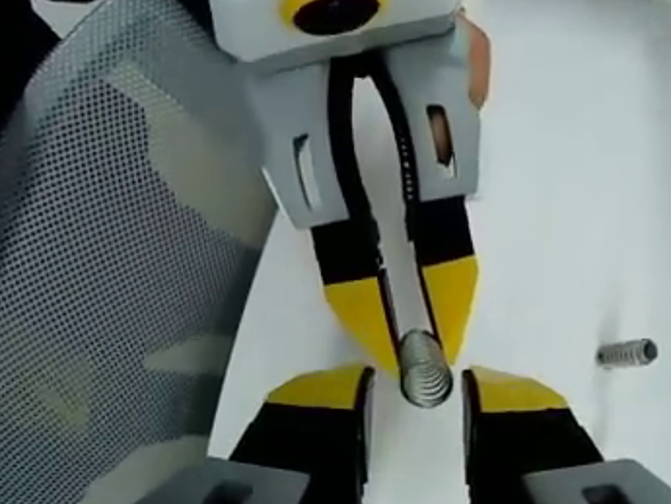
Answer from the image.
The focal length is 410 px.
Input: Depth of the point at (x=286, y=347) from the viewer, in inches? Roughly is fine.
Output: 10in
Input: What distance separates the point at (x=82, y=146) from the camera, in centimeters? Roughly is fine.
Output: 19cm
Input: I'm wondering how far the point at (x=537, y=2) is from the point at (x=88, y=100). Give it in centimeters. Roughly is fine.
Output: 39cm
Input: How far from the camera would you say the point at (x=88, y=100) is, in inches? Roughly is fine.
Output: 7in
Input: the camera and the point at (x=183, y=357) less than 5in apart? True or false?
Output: false
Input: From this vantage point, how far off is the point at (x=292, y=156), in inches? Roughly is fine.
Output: 6in
